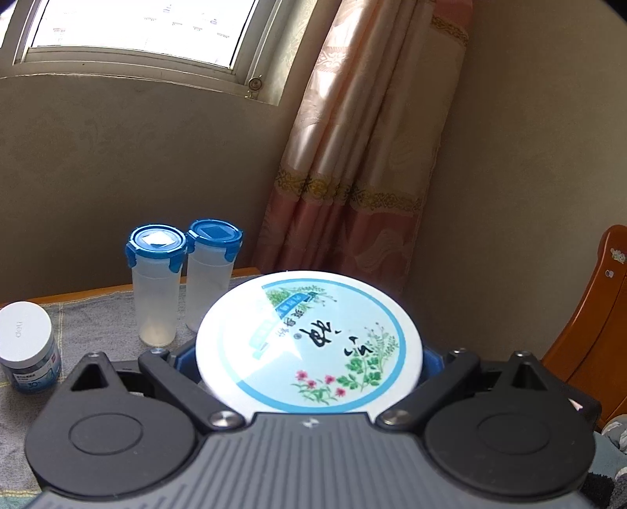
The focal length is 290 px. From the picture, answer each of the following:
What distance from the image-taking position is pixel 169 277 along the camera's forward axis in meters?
0.33

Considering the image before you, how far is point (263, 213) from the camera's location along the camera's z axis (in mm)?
877

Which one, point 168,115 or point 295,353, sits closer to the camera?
point 295,353

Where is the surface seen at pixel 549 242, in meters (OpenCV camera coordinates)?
(0.845, -0.074, 0.769)

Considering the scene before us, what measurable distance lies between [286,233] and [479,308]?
0.79m

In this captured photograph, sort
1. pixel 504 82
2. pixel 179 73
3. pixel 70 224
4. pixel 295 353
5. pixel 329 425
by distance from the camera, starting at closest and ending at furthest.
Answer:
pixel 329 425, pixel 295 353, pixel 70 224, pixel 179 73, pixel 504 82

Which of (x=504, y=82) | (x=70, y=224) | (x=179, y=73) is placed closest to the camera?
(x=70, y=224)

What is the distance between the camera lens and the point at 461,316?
104.1cm

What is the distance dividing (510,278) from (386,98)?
2.497 ft

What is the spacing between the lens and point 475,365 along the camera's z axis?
0.285ft

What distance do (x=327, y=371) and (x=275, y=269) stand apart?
0.76m

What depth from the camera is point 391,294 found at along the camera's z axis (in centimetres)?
114.3

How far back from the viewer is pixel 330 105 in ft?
2.09

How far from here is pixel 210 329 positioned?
0.11 meters

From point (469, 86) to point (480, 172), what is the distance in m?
0.35

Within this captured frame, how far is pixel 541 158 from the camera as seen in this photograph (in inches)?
29.21

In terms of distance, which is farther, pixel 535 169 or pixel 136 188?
pixel 535 169

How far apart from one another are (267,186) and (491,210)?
31.46 inches

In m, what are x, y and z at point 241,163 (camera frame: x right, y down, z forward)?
(-0.182, -0.266, 0.730)

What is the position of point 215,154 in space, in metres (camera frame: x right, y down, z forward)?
(-0.235, -0.271, 0.664)

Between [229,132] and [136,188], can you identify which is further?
[229,132]

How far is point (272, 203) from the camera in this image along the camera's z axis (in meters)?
0.80

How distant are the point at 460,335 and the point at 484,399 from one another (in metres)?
1.16
